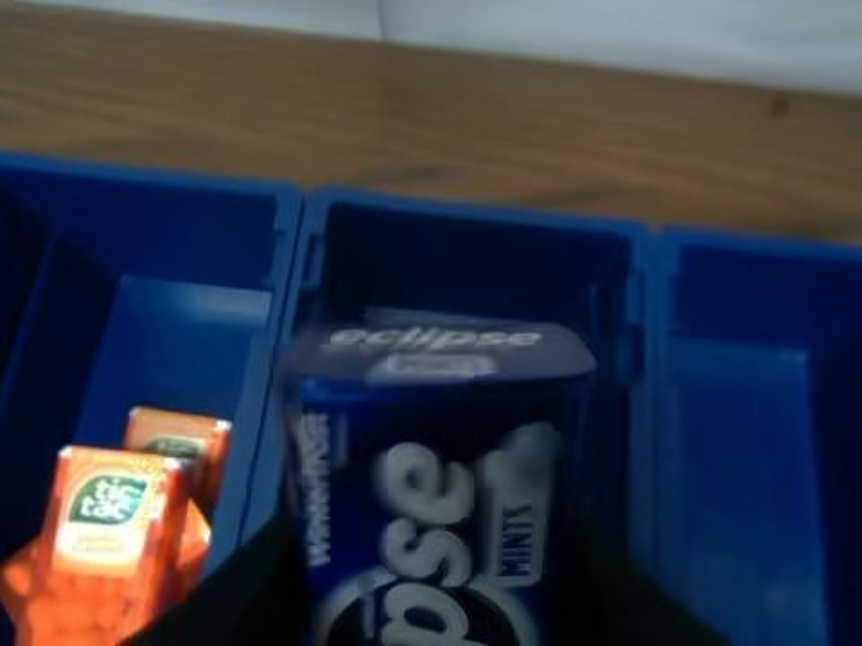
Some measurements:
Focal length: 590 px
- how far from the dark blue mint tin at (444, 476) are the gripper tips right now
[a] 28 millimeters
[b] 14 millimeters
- a
